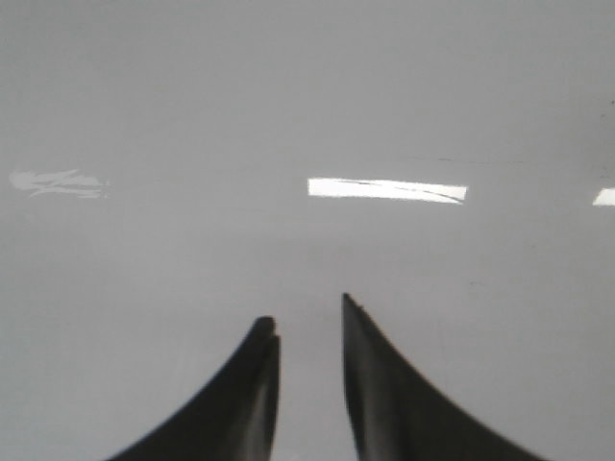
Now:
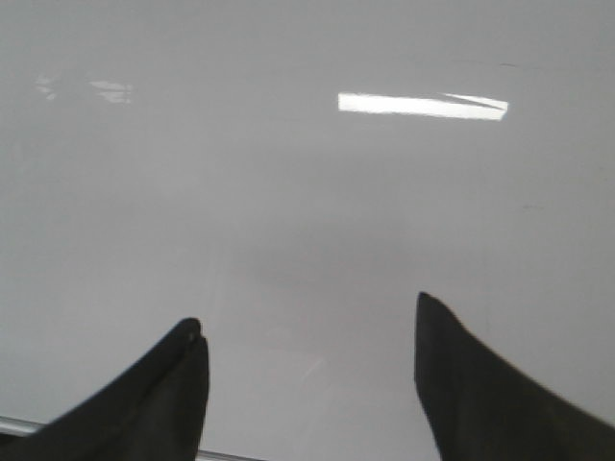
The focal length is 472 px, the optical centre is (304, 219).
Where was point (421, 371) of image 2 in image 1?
on the gripper
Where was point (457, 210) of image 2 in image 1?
[418, 291]
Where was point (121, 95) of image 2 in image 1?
[100, 190]
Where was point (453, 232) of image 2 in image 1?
[415, 312]
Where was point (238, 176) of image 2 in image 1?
[210, 263]
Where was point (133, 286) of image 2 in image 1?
[101, 378]
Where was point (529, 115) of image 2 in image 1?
[475, 203]
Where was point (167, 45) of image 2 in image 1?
[145, 145]
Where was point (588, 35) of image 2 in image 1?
[518, 133]
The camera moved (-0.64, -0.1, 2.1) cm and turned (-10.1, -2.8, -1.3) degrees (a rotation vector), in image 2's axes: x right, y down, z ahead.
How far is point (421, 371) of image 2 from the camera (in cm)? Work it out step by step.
In image 1: it moves with the camera, so can't triangulate
Estimated depth ≈ 11.2 cm
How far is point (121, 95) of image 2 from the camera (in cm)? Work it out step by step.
In image 1: (100, 190)
Lens distortion: small
With the camera's turn undone = (100, 190) rotated by (10.1, 2.8, 1.3) degrees = (123, 102)
Parallax in y = 102 − 95 = 7 px, too small to triangulate
Estimated depth ≈ 38.2 cm
